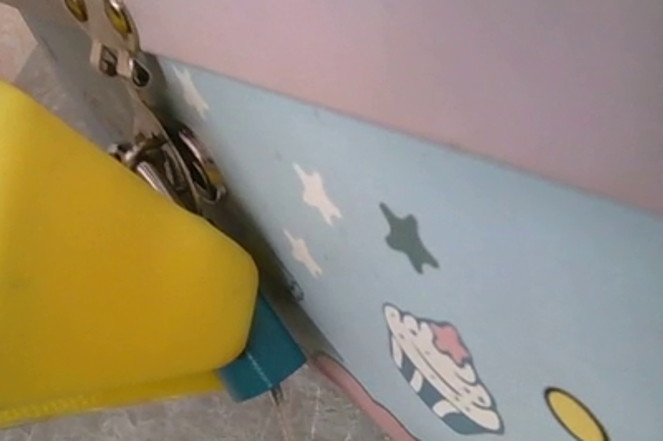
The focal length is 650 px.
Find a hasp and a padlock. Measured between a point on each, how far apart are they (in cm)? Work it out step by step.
Hasp: at (110, 22), depth ≈ 8.4 cm
Padlock: at (264, 353), depth ≈ 8.9 cm
Difference across the image ≈ 4.8 cm
Depth difference = 8.9 - 8.4 = 0.5 cm
Distance = √(difference across the image² + depth difference²) = √(4.8² + 0.5²) = 4.8 cm
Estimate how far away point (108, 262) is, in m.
0.070
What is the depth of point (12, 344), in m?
0.062
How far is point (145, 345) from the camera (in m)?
0.074
